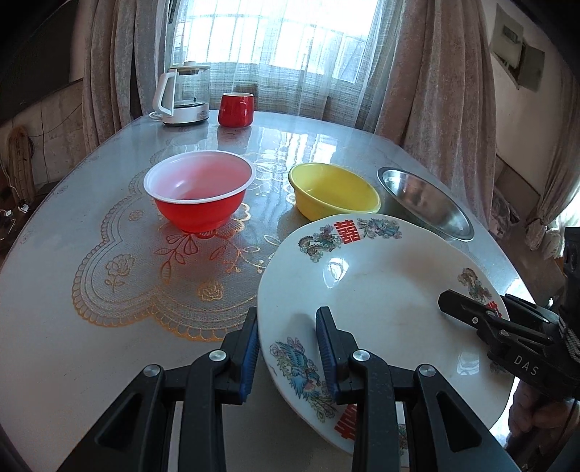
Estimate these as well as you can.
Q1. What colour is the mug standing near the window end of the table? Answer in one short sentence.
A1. The mug is red.

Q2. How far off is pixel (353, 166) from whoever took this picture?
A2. Roughly 42.9 centimeters.

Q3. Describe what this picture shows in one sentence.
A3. Black gripper fingers reach over a table holding a large decorated white dish, several bowls, a mug and a kettle, with a curtained window behind.

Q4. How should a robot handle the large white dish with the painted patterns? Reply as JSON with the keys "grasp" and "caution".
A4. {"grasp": "hold it firmly by the rim", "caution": "move it slowly and avoid knocking the bowls behind it"}

